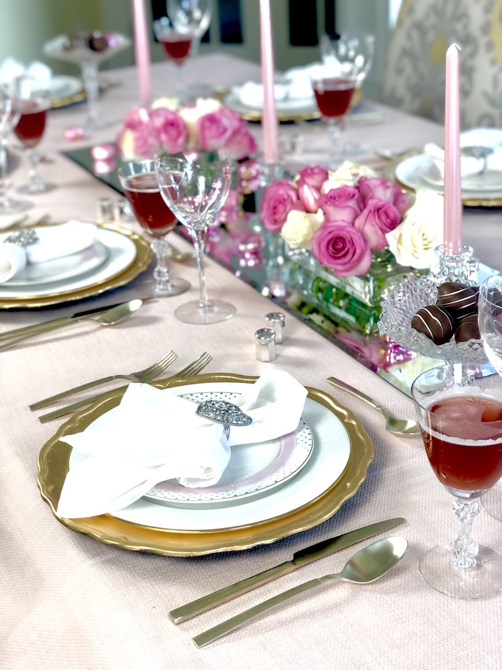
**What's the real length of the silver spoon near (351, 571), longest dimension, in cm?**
around 20 cm

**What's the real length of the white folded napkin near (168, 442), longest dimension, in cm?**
around 24 cm

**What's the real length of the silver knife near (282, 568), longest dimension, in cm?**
around 22 cm

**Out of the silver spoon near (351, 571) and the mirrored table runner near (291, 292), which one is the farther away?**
the mirrored table runner

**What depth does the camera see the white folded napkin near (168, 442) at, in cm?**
around 123 cm

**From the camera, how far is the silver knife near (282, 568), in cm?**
around 114 cm

